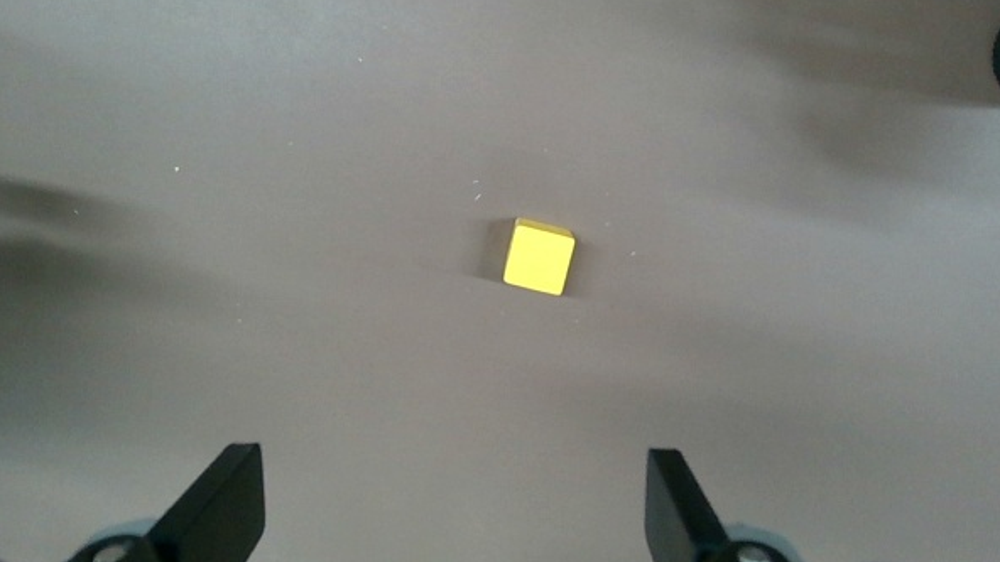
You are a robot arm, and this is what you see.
Query: Ignoring left-right and up-down, how far ahead of the fingers along the approach axis is the block at (539, 259)?
A) 376 mm
B) 656 mm
C) 216 mm
Result: A)
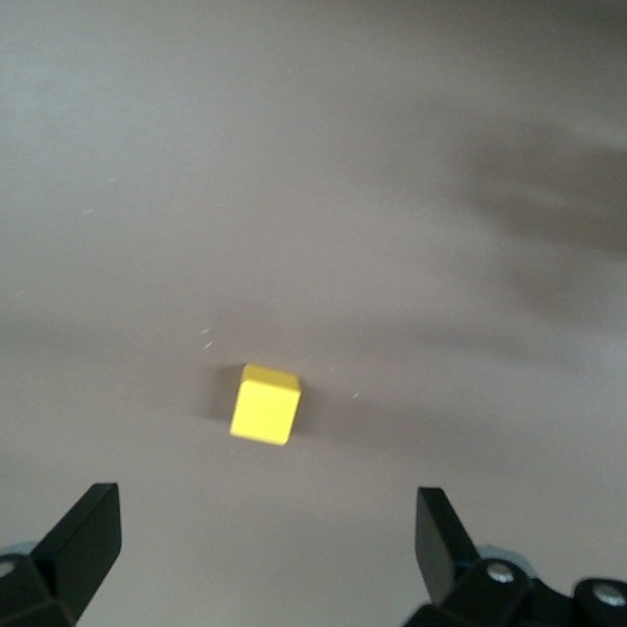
Query: Ignoring left-right and up-down, how far ahead of the fingers along the approach axis is the block at (267, 404)?
A) 264 mm
B) 463 mm
Result: A)
